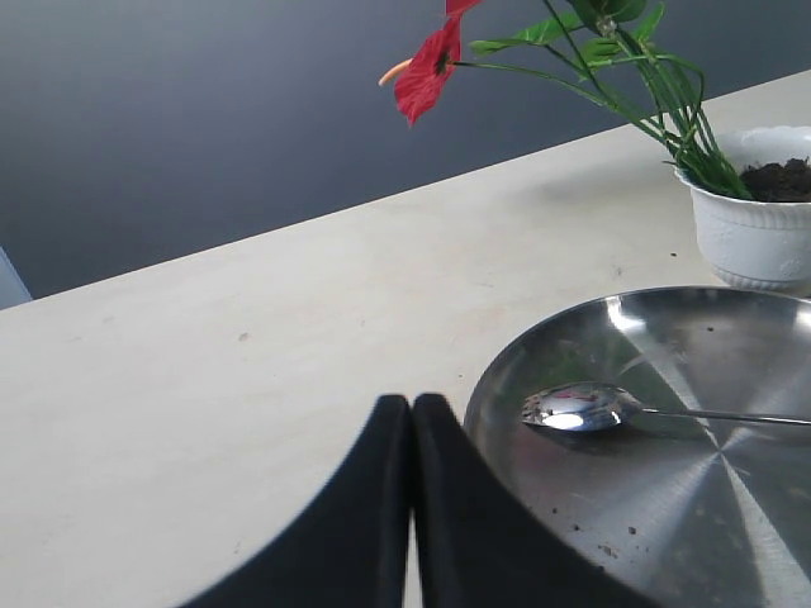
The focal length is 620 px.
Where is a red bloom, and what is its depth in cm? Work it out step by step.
Location: (418, 89)
Edge pixels: (402, 112), (459, 27)
Size in pixels = sqrt((459 - 402)^2 + (112 - 27)^2) = 102 px
Real size: about 8.3 cm
Depth = focal length * real size / size in pixels = 620 * 8.3 / 102 = 50.5 cm
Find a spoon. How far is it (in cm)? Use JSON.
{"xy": [578, 405], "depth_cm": 36.1}
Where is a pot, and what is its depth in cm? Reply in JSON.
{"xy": [755, 243], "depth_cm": 42.0}
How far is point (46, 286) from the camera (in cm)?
100.0
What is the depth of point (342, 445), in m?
0.385
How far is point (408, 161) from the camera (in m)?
1.028
